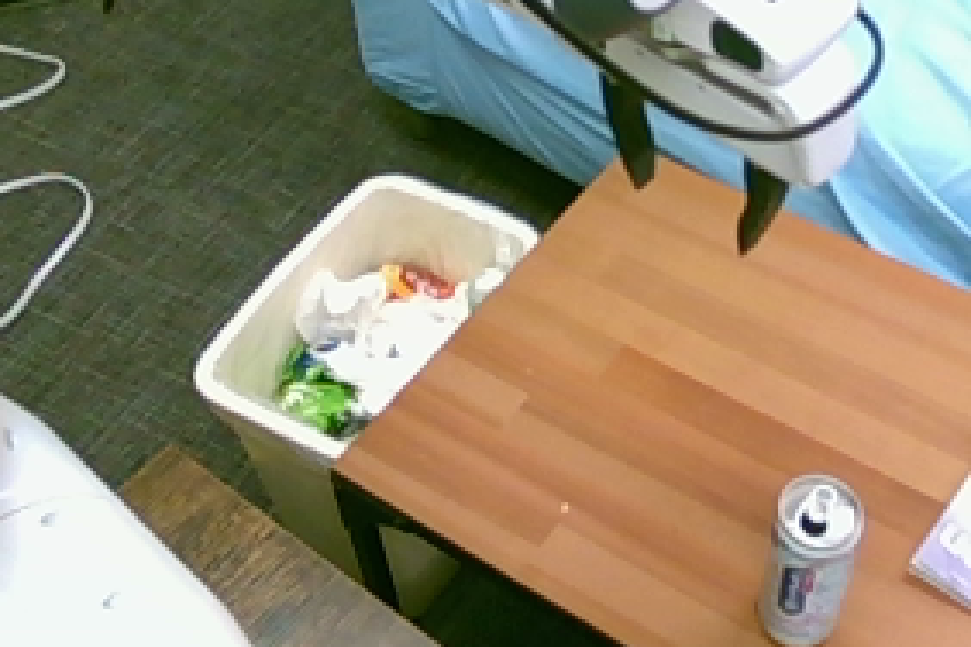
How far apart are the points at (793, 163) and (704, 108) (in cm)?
6.3
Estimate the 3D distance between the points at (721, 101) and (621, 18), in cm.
16.4
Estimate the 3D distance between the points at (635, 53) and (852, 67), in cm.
13.3
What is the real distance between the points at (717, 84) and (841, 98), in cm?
7.0
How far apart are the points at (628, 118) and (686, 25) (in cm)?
15.6
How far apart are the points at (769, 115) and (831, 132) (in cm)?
3.4
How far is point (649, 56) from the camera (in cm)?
75.8
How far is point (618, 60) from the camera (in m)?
0.78
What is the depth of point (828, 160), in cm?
70.5
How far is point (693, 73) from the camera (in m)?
0.74
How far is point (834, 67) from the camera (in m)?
0.68
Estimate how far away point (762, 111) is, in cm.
71.1
